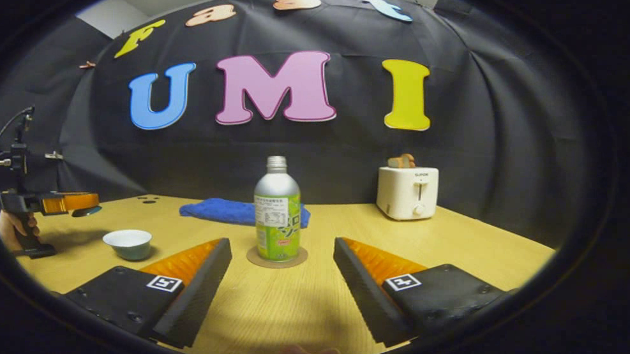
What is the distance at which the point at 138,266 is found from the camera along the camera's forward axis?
0.619 feet

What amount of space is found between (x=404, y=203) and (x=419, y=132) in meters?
0.29

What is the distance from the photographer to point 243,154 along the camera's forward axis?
2.003 feet

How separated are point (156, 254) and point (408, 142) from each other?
742 mm

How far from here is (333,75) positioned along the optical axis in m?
0.55

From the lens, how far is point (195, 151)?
0.60 meters

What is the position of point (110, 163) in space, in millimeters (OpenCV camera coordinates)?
(-761, -46, 465)

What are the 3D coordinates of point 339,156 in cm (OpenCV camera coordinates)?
(7.7, -7.2, 63.0)

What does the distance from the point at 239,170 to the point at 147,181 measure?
1.321 ft

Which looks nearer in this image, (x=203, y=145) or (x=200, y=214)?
(x=200, y=214)

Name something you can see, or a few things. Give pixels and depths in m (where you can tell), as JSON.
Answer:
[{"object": "folded blue cloth", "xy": [228, 210], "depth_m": 0.500}, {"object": "round coaster", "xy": [277, 264], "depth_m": 0.292}, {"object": "water bottle", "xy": [276, 213]}, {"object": "cup", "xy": [127, 243]}, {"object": "white toaster", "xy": [407, 192], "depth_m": 0.471}]

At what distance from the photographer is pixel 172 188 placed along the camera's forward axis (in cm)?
63.0

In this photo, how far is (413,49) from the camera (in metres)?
0.51

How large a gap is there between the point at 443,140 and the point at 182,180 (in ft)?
3.13

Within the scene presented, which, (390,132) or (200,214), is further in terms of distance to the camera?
(390,132)

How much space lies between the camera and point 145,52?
0.42m

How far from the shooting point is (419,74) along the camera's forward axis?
531 millimetres
